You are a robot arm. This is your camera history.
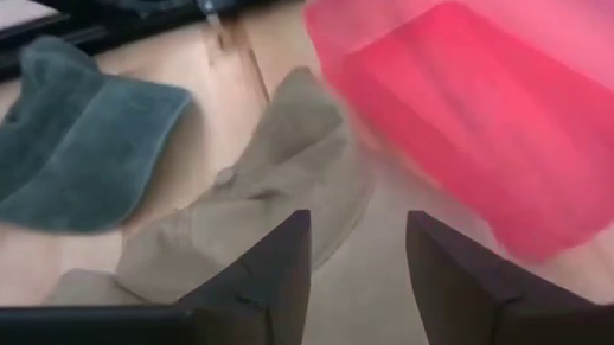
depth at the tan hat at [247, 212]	9.4 inches
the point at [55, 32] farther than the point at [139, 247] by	6.9 inches
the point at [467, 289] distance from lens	2.8 inches
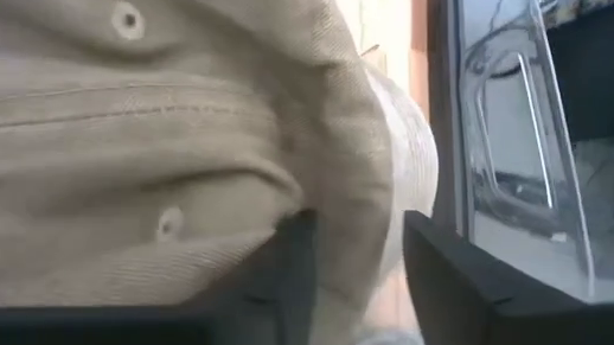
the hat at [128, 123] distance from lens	3.9 inches
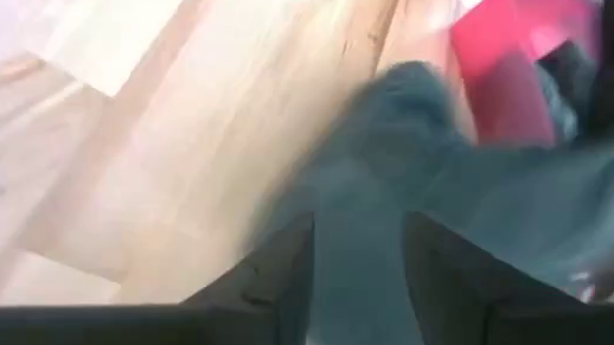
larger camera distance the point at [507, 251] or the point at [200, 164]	the point at [200, 164]
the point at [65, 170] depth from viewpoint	7.2 inches
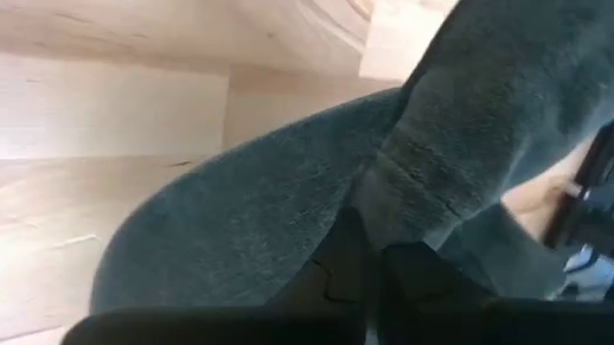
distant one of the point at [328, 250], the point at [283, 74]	the point at [283, 74]
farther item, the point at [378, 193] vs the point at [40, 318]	the point at [40, 318]
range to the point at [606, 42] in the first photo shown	11.9 inches
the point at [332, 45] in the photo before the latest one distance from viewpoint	11.0 inches
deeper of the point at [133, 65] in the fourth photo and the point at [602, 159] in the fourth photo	the point at [602, 159] in the fourth photo
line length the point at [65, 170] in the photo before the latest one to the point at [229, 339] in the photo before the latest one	7.1 inches
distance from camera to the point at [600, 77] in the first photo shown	11.5 inches
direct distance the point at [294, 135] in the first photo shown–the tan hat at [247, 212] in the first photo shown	2.5 inches
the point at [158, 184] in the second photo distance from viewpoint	4.1 inches
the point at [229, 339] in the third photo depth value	1.4 inches
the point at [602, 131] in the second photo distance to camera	64.4 inches
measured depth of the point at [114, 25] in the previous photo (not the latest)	8.1 inches
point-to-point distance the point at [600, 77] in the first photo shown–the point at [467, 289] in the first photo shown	12.6 inches
